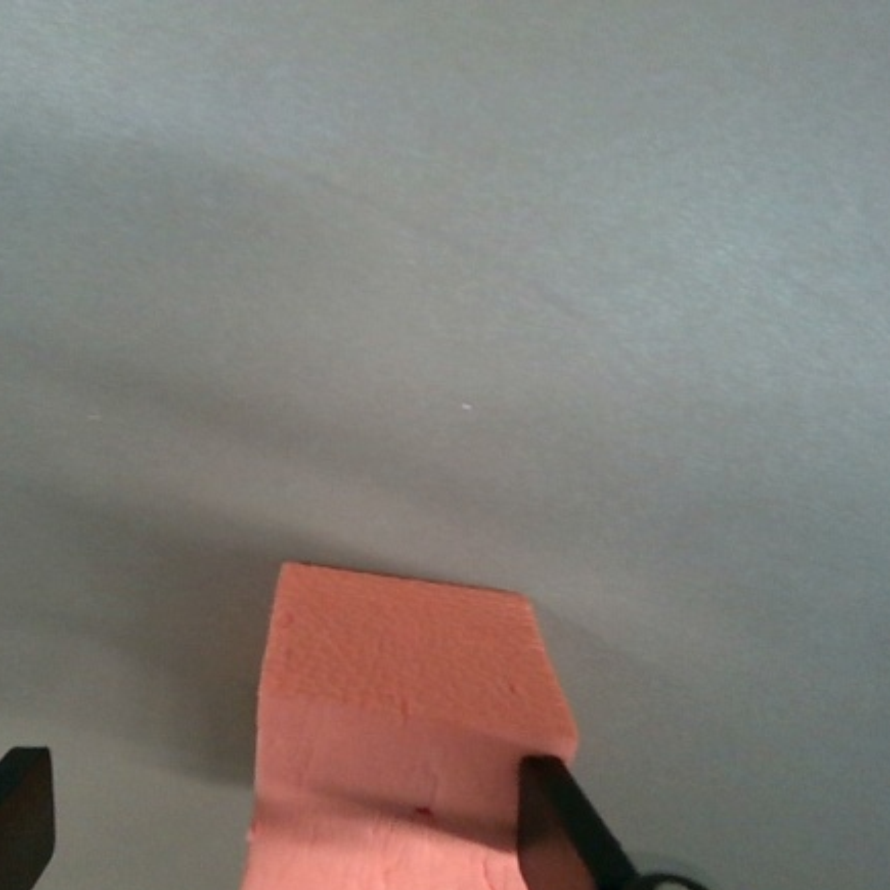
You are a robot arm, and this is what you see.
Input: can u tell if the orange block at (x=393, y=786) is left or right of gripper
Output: right
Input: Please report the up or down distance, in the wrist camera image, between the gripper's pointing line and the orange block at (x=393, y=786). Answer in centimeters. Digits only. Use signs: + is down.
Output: -1.2
